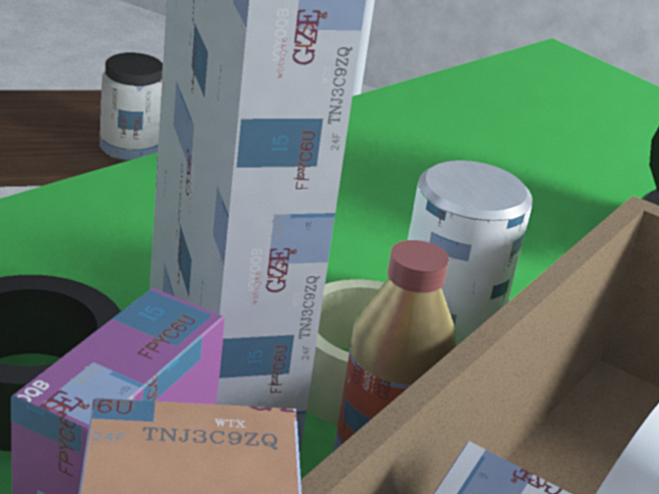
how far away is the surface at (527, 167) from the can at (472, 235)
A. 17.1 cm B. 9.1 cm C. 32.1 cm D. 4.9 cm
C
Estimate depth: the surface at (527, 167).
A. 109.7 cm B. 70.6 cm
A
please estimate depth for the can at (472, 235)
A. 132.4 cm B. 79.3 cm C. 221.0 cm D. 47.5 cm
B
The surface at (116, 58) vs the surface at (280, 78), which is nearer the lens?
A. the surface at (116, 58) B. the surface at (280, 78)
B
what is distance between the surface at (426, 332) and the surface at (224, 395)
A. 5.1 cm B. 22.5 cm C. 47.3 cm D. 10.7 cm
D
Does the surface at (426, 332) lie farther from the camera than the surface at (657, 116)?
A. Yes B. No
B
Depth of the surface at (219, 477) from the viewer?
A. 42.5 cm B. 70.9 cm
A
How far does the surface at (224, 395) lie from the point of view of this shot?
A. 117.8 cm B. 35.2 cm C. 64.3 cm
C
